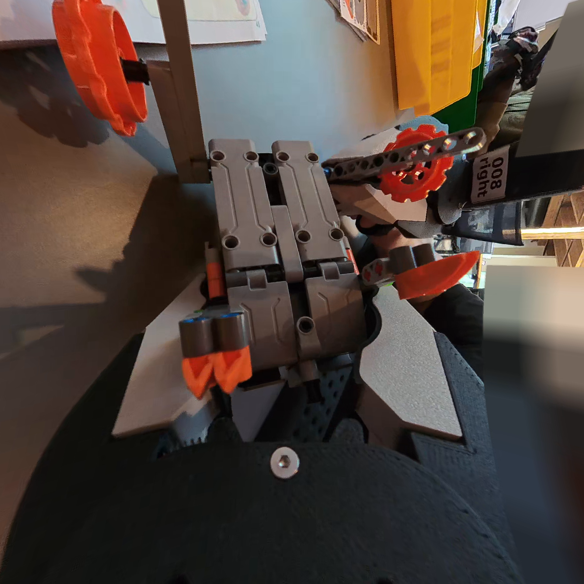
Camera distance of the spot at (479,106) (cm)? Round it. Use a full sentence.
The spot at (479,106) lies at roughly 79 centimetres from the camera.
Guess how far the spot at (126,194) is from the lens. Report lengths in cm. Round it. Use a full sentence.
The spot at (126,194) lies at roughly 12 centimetres from the camera.
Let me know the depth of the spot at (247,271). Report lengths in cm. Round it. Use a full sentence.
Seen from the camera, the spot at (247,271) lies at a depth of 10 centimetres.
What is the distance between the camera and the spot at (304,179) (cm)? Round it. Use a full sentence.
Judging by eye, the spot at (304,179) is 12 centimetres from the camera.
